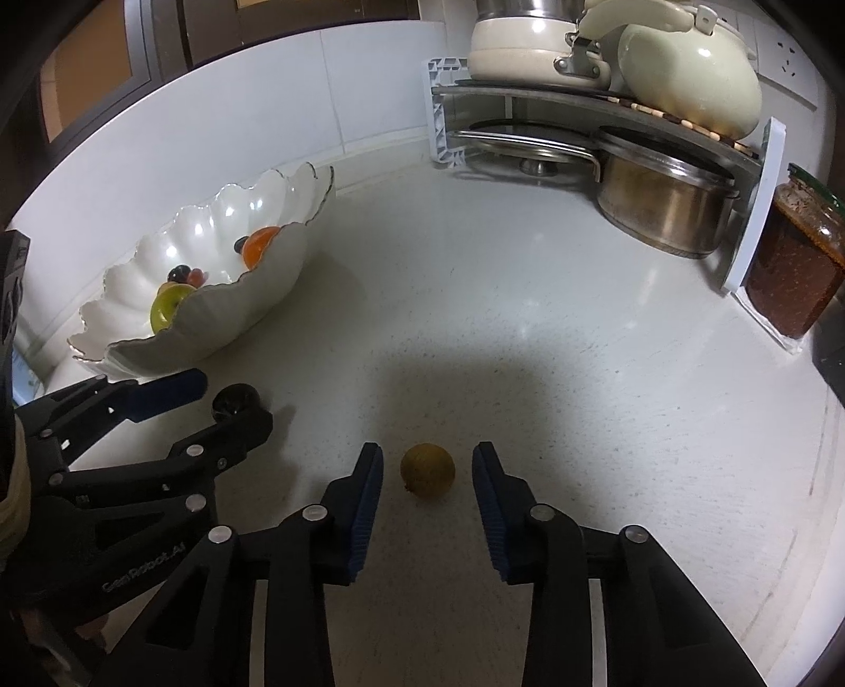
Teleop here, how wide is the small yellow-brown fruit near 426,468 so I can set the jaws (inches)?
0.8
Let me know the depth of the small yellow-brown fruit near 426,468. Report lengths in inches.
4.8
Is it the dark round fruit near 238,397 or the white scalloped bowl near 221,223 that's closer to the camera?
dark round fruit
